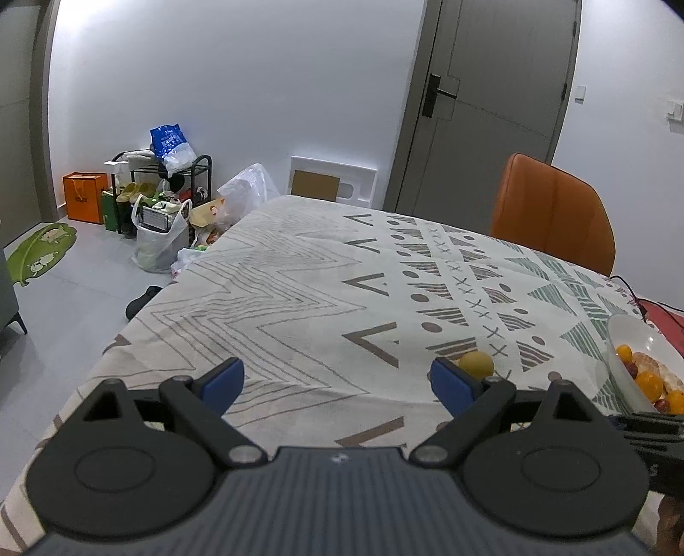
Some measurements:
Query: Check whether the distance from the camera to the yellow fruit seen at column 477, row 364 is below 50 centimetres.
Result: Yes.
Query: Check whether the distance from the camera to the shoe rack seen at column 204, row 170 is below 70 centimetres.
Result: No.
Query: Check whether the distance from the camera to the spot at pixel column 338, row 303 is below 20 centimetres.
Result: No.
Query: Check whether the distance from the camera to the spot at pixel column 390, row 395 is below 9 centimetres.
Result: No.
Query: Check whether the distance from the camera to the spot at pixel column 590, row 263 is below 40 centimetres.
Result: No.
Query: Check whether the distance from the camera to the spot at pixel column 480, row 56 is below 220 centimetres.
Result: Yes.
